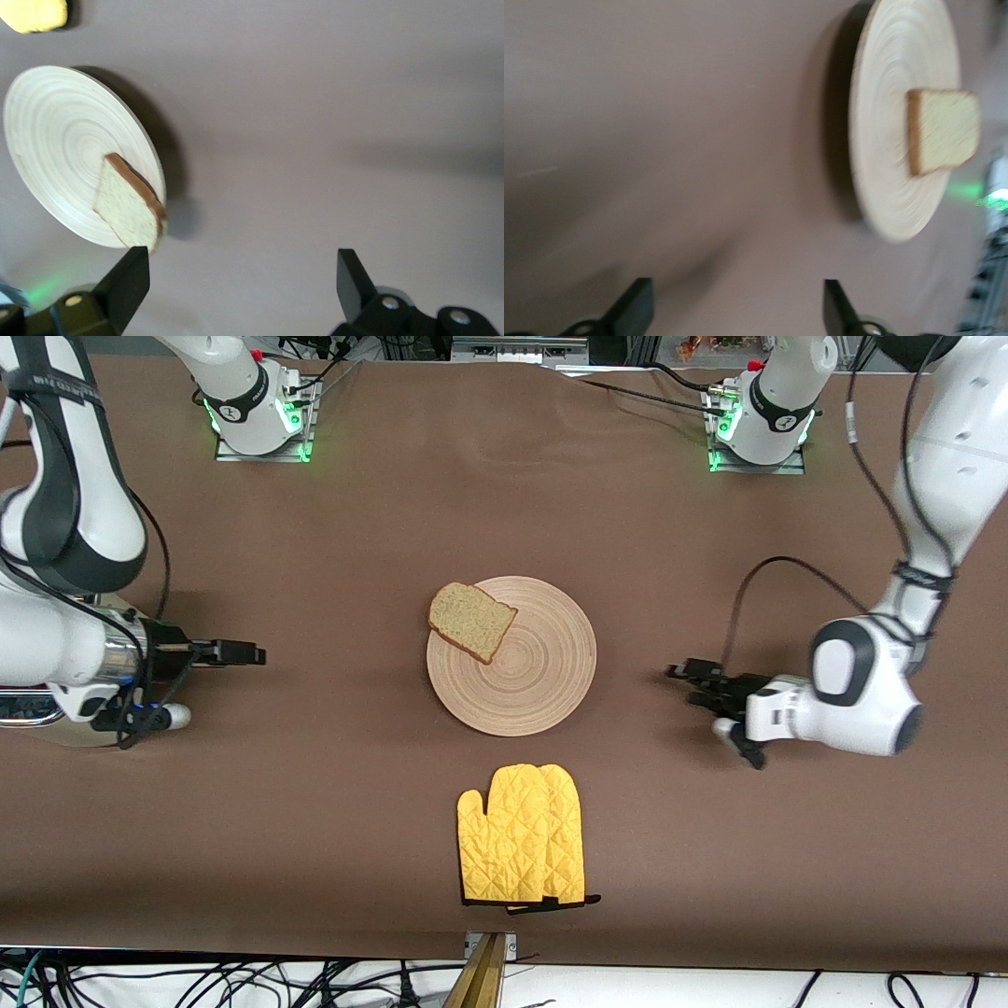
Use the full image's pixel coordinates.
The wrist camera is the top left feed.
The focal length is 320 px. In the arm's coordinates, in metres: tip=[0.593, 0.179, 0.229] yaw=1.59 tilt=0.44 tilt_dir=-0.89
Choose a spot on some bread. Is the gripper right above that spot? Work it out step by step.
Bread: pixel (128, 211)
Spot straight below the gripper: (325, 119)
Offset right in the picture ≈ -0.265 m
Offset up in the picture ≈ -0.149 m
Picture right, in the arm's axes = (cos(yaw), sin(yaw)) = (cos(1.59), sin(1.59)) = (-0.019, 1.000)
Picture up, in the arm's axes = (-sin(yaw), cos(yaw)) = (-1.000, -0.019)
Move = offset right × picture right + offset up × picture up = -0.265 × (-0.019, 1.000) + (-0.149) × (-1.000, -0.019) = (0.154, -0.262) m
New position = tip + move = (0.593, 0.179) + (0.154, -0.262) = (0.747, -0.083) m
Length of the move = √(0.154² + (-0.262)²) = 0.304 m
Lined up (within 0.02 m)? 0.304 ≥ 0.02, so no
